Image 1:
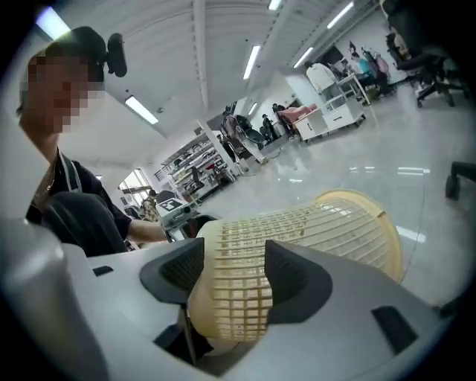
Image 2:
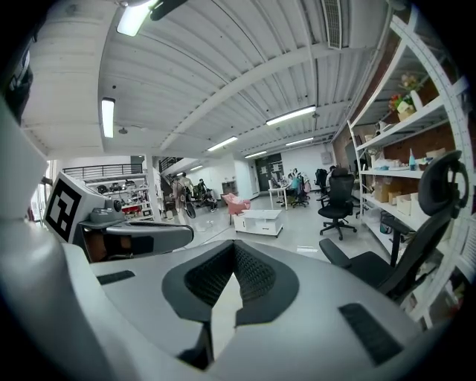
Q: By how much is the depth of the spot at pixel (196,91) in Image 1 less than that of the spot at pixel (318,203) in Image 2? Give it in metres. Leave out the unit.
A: 0.87
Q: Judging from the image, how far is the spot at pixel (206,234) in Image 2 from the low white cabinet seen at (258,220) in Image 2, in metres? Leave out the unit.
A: 1.41
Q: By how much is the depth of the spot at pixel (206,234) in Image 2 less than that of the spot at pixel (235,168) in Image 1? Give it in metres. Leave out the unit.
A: 0.56
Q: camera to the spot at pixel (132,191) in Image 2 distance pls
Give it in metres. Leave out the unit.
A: 2.49
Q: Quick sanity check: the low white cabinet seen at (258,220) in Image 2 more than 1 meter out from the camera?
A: Yes.
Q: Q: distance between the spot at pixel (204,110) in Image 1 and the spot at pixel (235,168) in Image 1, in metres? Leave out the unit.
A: 2.75
